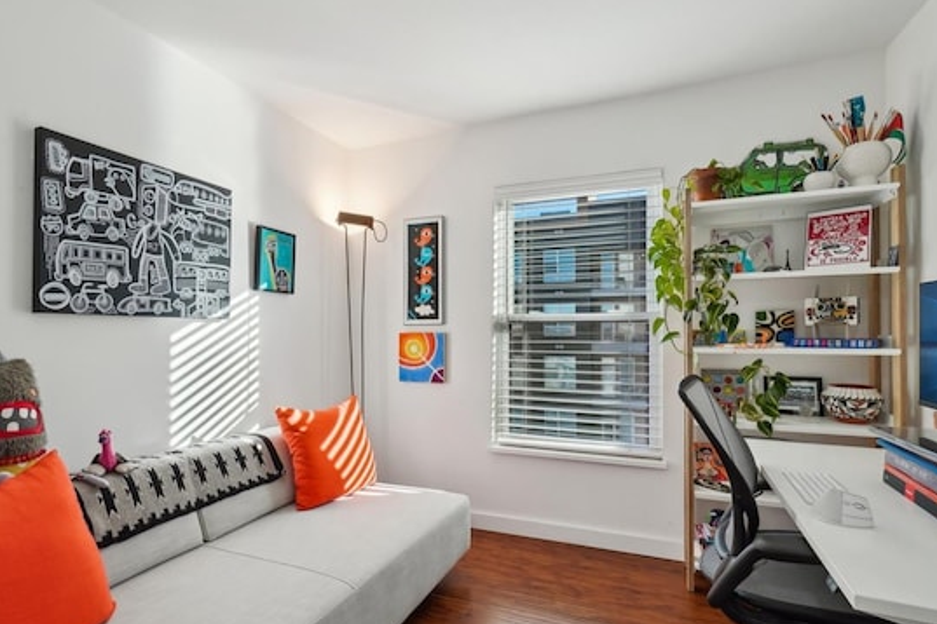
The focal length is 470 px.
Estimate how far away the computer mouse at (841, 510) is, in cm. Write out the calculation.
Opposite edges: (816, 505), (872, 515)
True size ~ 14.0 cm
Size in the image = sqrt((872 - 816)**2 + (515 - 505)**2) = 57 px
Depth = focal length * true size / size in the image = 470 * 14.0 / 57 = 115.4 cm
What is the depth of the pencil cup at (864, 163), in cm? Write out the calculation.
Opposite edges: (836, 164), (891, 164)
True size ~ 22.9 cm
Size in the image = 891 - 836 = 55 px
Depth = focal length * true size / size in the image = 470 * 22.9 / 55 = 195.7 cm
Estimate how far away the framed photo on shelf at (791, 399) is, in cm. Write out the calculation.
Opposite edges: (759, 385), (822, 387)
True size ~ 29.9 cm
Size in the image = sqrt((822 - 759)**2 + (387 - 385)**2) = 63 px
Depth = focal length * true size / size in the image = 470 * 29.9 / 63 = 223.1 cm
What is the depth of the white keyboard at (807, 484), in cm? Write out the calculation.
Opposite edges: (784, 482), (845, 489)
True size ~ 19.0 cm
Size in the image = sqrt((845 - 784)**2 + (489 - 482)**2) = 61 px
Depth = focal length * true size / size in the image = 470 * 19.0 / 61 = 146.4 cm
